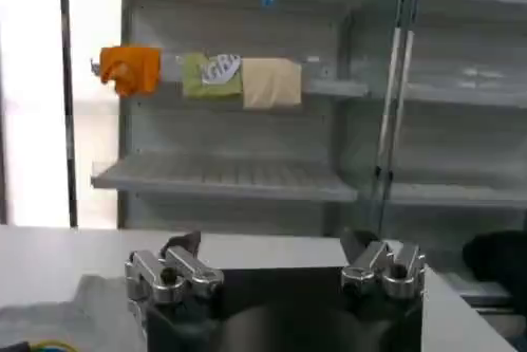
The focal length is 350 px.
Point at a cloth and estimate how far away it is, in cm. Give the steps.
Pixel: (270, 75)
Edge pixels: (243, 83), (300, 83)
Size in the image = 300 - 243 = 57 px
Physical size: about 18.4 cm
Depth = focal length * physical size / size in the image = 350 * 18.4 / 57 = 113.0 cm
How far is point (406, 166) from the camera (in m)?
1.588
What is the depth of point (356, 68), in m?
1.356
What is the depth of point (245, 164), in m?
1.450
